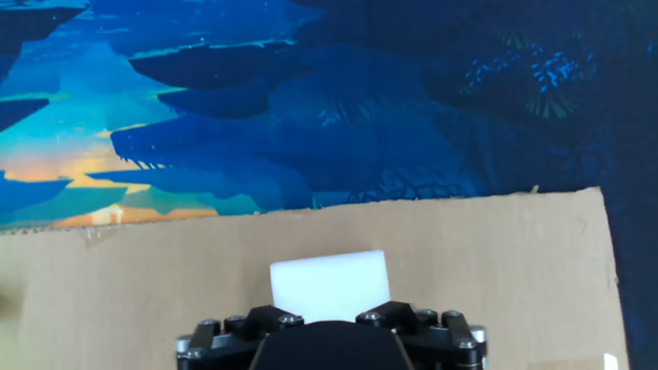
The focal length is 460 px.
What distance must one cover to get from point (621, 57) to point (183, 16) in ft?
1.022

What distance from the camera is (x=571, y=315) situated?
305mm

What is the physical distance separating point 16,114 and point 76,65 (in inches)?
2.13

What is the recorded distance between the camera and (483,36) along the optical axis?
33.0cm

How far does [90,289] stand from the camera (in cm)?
30.9

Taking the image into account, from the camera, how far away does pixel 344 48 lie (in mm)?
330

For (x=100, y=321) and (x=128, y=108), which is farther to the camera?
(x=128, y=108)

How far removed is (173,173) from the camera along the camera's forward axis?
321mm

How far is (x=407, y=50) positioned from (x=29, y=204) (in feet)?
0.929

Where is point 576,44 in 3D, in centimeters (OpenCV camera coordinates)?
(17.1, -10.4, 32.9)

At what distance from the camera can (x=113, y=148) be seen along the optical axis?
32.4 centimetres

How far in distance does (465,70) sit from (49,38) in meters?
0.297

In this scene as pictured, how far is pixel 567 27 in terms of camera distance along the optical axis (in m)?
0.330

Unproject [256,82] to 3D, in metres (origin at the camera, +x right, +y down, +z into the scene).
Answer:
(-0.054, -0.077, 0.328)

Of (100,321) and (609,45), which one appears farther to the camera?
(609,45)

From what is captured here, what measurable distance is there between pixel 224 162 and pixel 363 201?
10.0 centimetres

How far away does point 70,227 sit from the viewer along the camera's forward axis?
315 mm

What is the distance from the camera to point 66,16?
13.14 inches

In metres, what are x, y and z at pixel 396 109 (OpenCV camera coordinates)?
(0.044, -0.058, 0.325)
